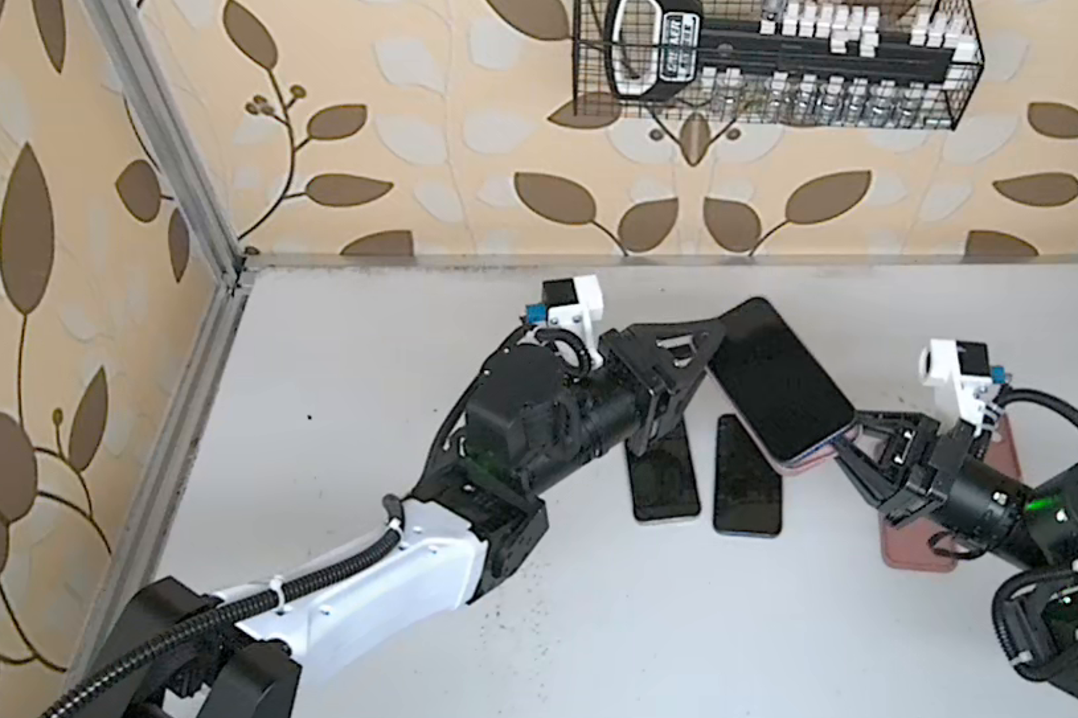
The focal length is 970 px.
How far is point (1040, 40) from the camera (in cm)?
102.4
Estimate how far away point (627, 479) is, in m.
1.02
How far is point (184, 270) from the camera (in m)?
1.19
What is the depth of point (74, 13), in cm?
96.3
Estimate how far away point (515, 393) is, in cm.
63.0
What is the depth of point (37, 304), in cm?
90.0
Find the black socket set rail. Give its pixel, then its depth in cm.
(660, 35), 84.2 cm
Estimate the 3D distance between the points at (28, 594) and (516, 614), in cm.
43.6
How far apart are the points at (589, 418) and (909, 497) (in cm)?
23.2
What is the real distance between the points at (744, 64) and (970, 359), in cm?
33.0
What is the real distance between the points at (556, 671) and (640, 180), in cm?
57.4
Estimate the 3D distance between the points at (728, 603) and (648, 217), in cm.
49.7
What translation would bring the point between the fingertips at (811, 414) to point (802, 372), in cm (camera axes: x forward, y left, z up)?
0.8, 0.6, 3.2
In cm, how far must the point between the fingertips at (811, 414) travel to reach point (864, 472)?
5.9
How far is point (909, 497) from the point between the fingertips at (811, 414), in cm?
9.5
